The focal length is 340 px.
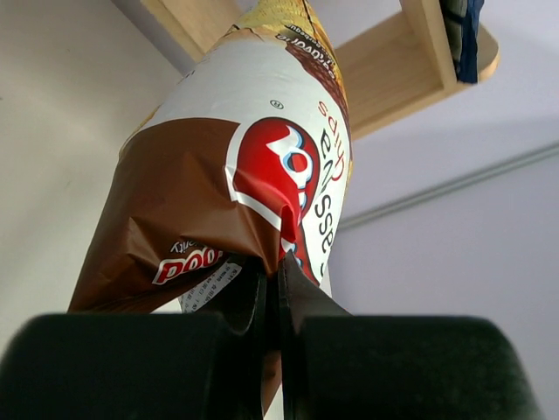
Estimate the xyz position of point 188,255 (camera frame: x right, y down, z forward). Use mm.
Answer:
(-28, 13, 101)

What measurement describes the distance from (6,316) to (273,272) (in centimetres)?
32.3

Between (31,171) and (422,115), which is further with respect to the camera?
(422,115)

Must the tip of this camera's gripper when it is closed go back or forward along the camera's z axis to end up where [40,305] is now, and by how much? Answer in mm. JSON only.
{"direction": "forward", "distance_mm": 180}

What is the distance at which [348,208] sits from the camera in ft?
3.710

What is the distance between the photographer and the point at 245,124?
0.395 feet

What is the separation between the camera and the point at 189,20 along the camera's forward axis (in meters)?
0.343

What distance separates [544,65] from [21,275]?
3.289 ft

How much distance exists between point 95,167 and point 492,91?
2.763 feet

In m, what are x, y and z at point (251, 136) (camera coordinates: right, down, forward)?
(-0.010, -0.026, 0.117)

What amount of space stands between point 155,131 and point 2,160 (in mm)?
330

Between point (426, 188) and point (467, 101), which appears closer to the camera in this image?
point (467, 101)

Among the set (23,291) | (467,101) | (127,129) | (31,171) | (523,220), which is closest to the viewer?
(23,291)

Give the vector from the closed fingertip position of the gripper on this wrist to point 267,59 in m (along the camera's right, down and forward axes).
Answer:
(-0.004, -0.090, 0.007)

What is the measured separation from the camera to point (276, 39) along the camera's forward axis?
17.3 centimetres

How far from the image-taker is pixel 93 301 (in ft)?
0.329

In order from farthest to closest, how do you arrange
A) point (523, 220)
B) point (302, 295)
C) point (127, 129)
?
point (523, 220) → point (127, 129) → point (302, 295)

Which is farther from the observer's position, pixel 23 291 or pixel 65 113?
pixel 65 113

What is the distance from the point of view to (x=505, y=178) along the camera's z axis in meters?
0.966

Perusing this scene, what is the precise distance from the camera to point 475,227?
0.950 meters

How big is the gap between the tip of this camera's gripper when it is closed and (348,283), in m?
0.985

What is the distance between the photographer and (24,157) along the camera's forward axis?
0.368 metres

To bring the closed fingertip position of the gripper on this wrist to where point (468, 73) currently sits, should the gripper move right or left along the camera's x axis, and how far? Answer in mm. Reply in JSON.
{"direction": "right", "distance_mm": 203}

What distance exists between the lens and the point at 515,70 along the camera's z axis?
0.745m

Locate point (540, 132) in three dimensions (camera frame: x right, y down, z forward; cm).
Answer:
(68.5, -21.3, 88.9)

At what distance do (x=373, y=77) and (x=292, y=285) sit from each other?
431 mm

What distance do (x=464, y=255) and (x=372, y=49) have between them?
2.232ft
